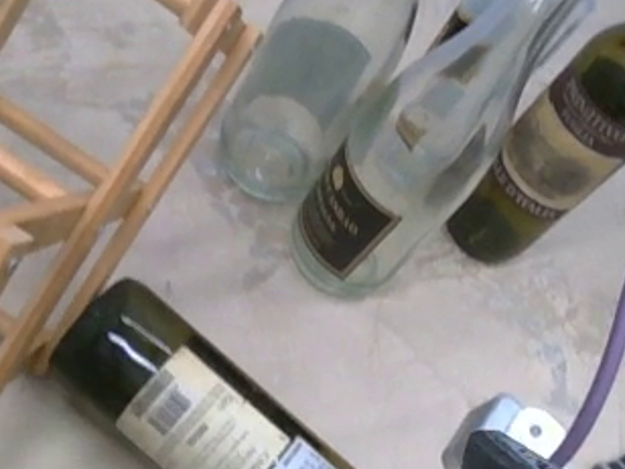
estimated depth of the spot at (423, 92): 486 mm
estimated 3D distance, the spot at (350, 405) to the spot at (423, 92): 213 mm
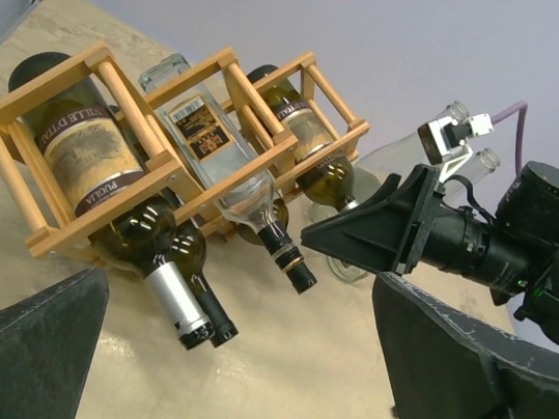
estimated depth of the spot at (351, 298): 740 mm
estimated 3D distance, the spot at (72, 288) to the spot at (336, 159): 498 mm
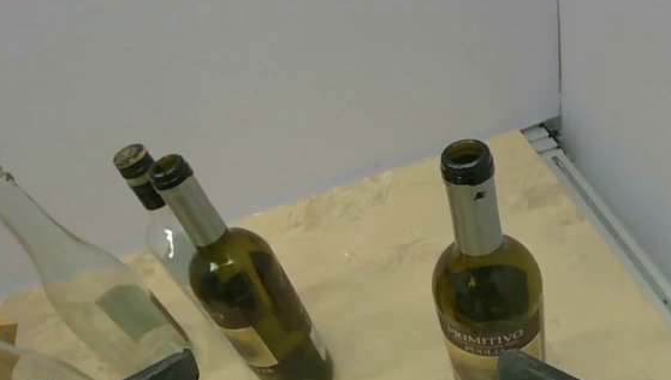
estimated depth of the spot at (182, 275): 476 mm
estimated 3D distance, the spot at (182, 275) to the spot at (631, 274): 455 mm
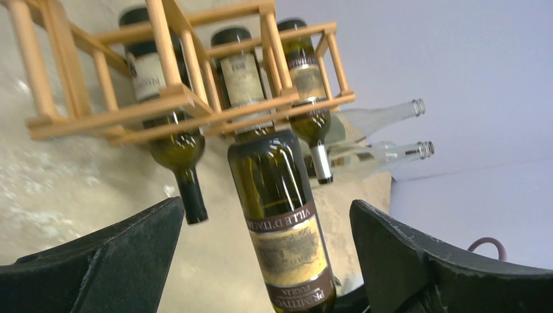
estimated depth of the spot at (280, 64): 342 mm
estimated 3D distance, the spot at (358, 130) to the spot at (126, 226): 563 mm
